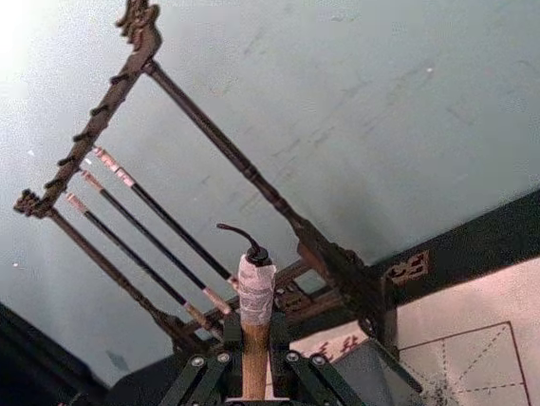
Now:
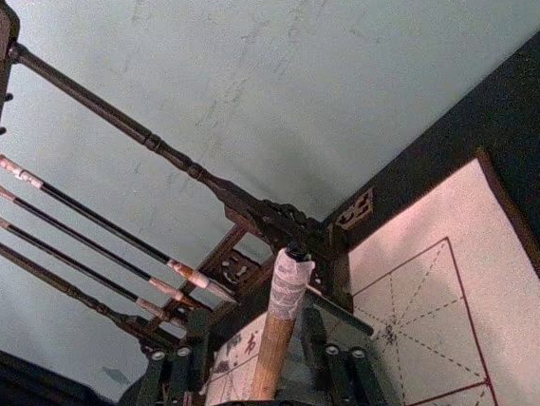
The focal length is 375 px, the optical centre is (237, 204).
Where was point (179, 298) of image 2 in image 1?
[227, 311]
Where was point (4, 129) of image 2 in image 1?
[108, 124]
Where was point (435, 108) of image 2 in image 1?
[505, 193]
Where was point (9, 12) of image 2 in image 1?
[157, 34]
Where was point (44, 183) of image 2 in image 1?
[135, 183]
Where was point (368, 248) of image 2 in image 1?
[420, 309]
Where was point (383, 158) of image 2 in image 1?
[443, 225]
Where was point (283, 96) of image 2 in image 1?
[365, 149]
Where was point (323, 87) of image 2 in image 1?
[405, 150]
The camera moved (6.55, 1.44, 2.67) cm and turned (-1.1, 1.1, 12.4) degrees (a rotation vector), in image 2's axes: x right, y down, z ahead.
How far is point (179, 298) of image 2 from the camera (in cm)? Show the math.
Match in image 1: (227, 311)
Lens distortion: small
Corrected for the turn = (227, 311) rotated by (1.1, -1.1, -12.4) degrees = (242, 304)
Parallax in x = 242 − 179 = 63 px
Pixels from centre = 242 − 237 = 5 px
Depth = (focal length × move right − pixels from centre × move ahead) ÷ parallax = (375 × 6.55 − 5 × 2.67) ÷ 63 = (2456.25 − 13.35) ÷ 63 = 2442.9 ÷ 63 = 38.8 cm
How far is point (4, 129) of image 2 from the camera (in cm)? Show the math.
Match in image 1: (108, 124)
Lens distortion: small
Corrected for the turn = (108, 124) rotated by (1.1, -1.1, -12.4) degrees = (84, 147)
Parallax in x = 84 − 4 = 80 px
Pixels from centre = 84 − 237 = -153 px
Depth = (focal length × move right − pixels from centre × move ahead) ÷ parallax = (375 × 6.55 − (-153) × 2.67) ÷ 80 = (2456.25 − (-408.51)) ÷ 80 = 2864.76 ÷ 80 = 35.8 cm
